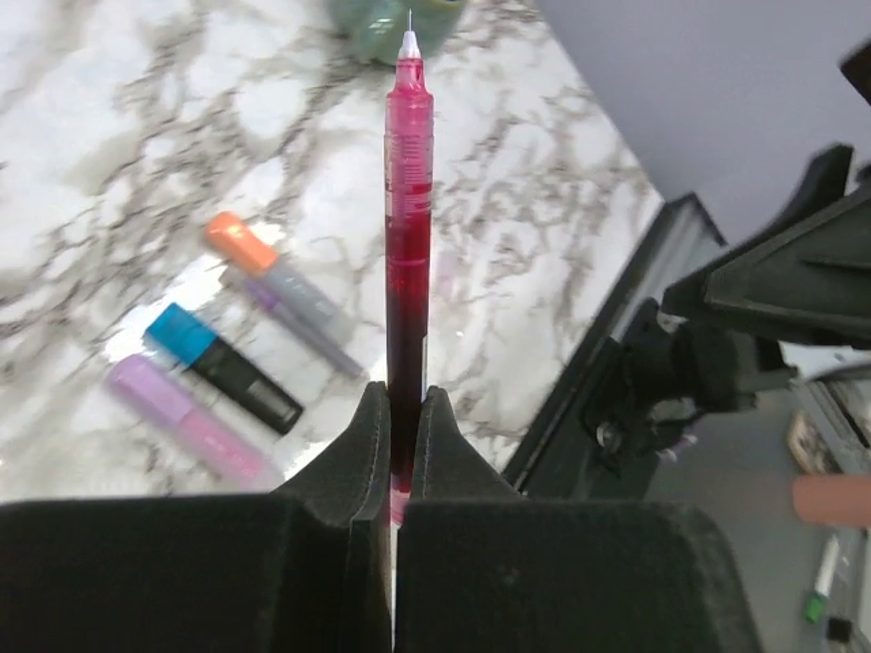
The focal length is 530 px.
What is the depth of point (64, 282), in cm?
29.5
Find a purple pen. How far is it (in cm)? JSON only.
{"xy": [138, 381], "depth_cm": 29.0}
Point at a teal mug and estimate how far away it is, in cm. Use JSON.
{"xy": [373, 23], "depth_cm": 38.5}
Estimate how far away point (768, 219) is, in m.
0.69
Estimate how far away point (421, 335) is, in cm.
12.1
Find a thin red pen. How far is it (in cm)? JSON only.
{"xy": [410, 101], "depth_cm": 9.9}
